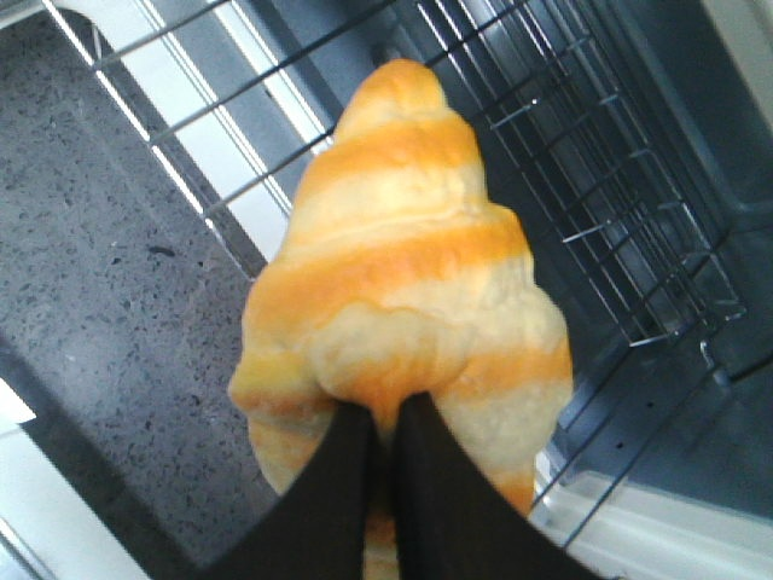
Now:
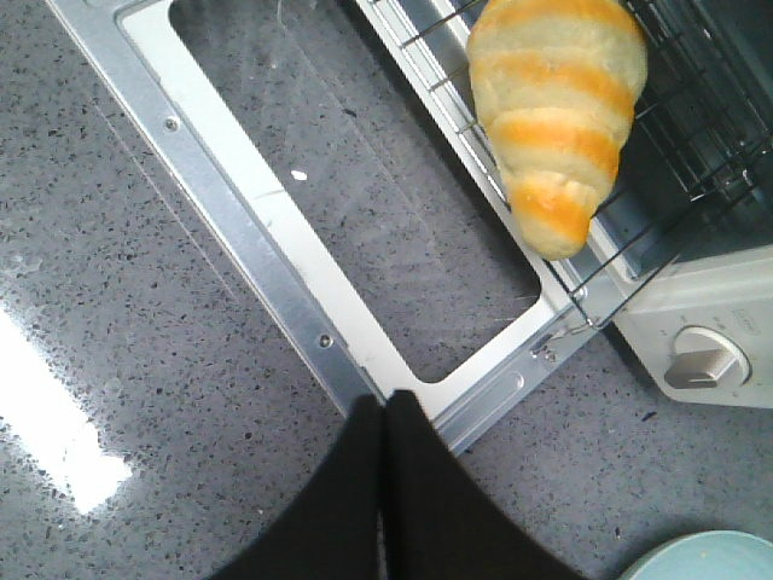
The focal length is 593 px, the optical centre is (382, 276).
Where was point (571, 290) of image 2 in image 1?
hidden
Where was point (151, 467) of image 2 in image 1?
out of view
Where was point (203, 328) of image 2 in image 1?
out of view
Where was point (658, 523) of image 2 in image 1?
out of view
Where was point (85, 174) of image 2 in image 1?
out of view
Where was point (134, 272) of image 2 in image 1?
out of view
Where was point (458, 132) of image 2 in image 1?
hidden
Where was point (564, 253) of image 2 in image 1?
hidden
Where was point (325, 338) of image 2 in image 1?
out of view
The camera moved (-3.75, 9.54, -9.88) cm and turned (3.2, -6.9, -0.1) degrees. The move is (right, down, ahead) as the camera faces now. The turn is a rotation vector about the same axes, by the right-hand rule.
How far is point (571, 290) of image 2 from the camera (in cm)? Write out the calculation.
In image 1: hidden, so can't triangulate
Estimated depth ≈ 32.7 cm
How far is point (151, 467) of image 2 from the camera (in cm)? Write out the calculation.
In image 1: out of view, so can't triangulate
Estimated depth ≈ 27.6 cm
